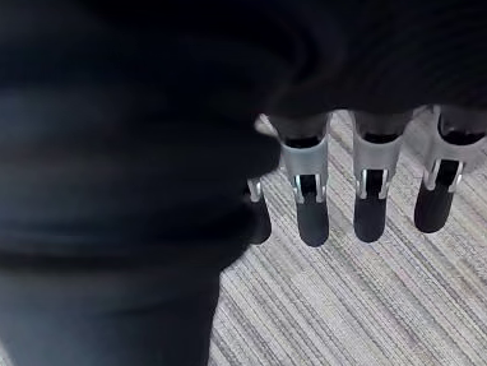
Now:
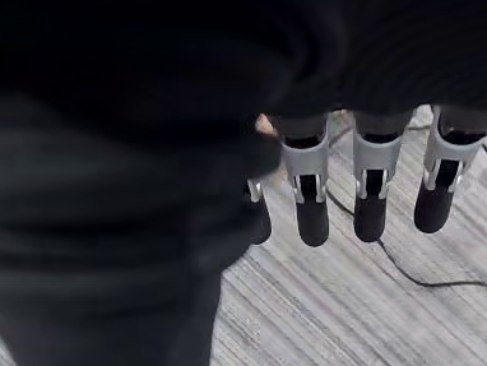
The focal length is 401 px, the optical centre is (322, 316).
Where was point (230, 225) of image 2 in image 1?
on the gripper
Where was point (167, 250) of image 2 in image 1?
on the gripper
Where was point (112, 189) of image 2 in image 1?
on the gripper
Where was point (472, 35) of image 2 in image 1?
on the gripper
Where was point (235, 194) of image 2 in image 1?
on the gripper
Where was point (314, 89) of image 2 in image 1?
on the gripper
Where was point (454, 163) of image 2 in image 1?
on the gripper
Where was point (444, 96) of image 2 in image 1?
on the gripper
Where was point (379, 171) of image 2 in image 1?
on the gripper
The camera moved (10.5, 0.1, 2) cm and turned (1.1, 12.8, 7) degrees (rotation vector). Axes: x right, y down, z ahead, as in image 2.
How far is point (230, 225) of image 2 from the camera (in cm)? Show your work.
Same point in image 1: it moves with the camera, so can't triangulate
Depth ≈ 6.6 cm
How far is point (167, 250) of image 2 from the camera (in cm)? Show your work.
Same point in image 1: it moves with the camera, so can't triangulate
Depth ≈ 6.0 cm
